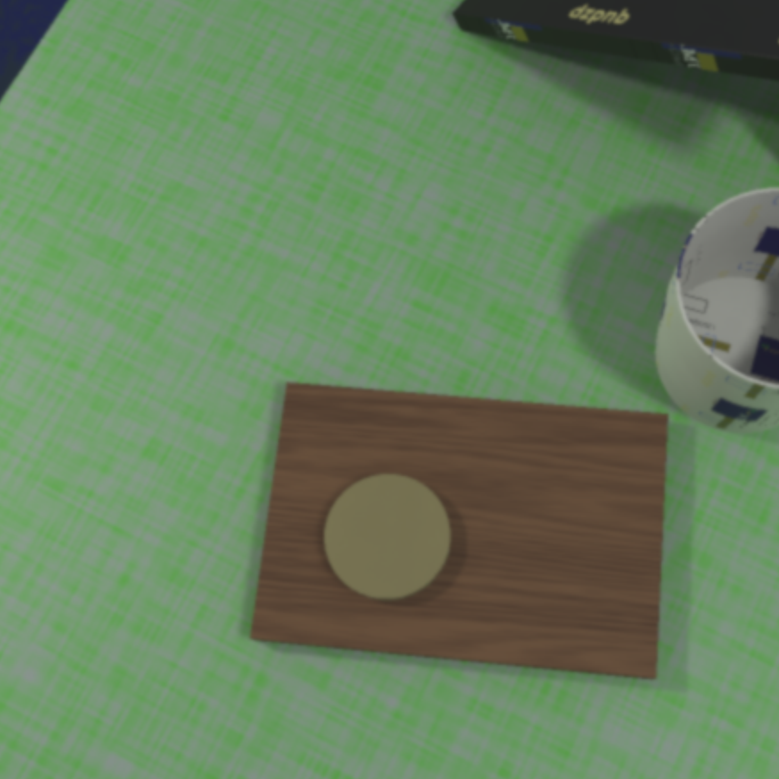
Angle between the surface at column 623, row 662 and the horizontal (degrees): 0
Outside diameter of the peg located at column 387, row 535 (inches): 1.9
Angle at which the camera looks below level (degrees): 71
